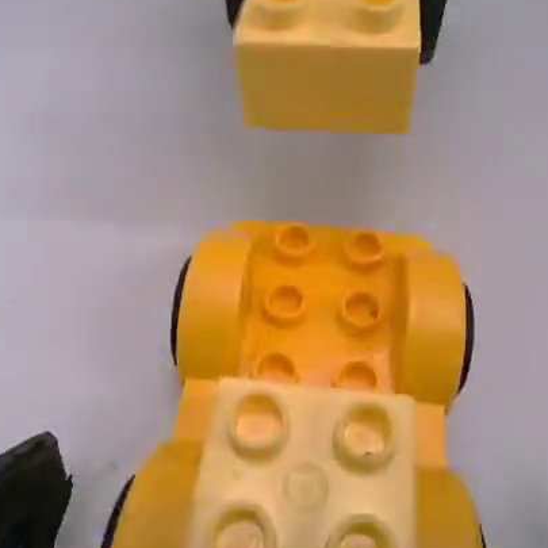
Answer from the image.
Q: How far must the fingertips go to be at the yellow studded block @ [328, 23]?
A: about 77 mm
